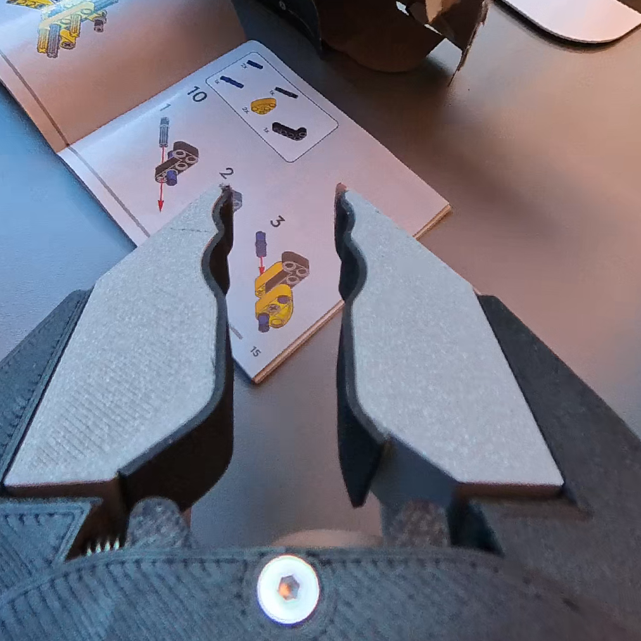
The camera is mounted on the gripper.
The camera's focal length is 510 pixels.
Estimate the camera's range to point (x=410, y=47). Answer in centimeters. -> Seen from the camera, point (x=410, y=47) lies at a depth of 22.4 centimeters.
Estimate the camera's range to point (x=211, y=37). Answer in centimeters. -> Seen from the camera, point (x=211, y=37) lies at a depth of 20.5 centimeters.
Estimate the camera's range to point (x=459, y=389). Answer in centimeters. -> Seen from the camera, point (x=459, y=389) lies at a depth of 8.1 centimeters.
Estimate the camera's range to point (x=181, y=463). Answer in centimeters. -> Seen from the camera, point (x=181, y=463) lies at a depth of 7.1 centimeters.
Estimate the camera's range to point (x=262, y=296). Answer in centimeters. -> Seen from the camera, point (x=262, y=296) lies at a depth of 17.7 centimeters.
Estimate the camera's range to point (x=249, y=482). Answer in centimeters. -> Seen from the camera, point (x=249, y=482) lies at a depth of 16.0 centimeters.
